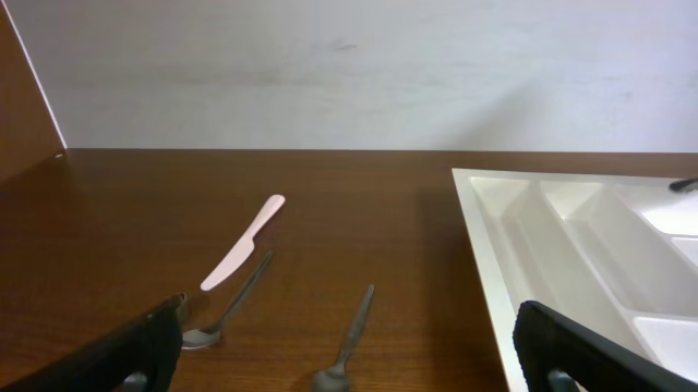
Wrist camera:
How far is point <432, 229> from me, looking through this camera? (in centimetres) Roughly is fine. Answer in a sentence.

It's roughly 42cm from the lens.

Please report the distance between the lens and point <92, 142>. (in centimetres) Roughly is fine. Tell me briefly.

63cm from the camera.

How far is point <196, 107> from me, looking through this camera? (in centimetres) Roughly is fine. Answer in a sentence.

It's roughly 59cm from the lens.

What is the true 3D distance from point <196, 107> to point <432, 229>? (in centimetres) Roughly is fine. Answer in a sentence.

It comes to 44cm.

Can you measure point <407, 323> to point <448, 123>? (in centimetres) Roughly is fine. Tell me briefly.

Around 39cm.

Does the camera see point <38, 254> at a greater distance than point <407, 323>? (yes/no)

yes

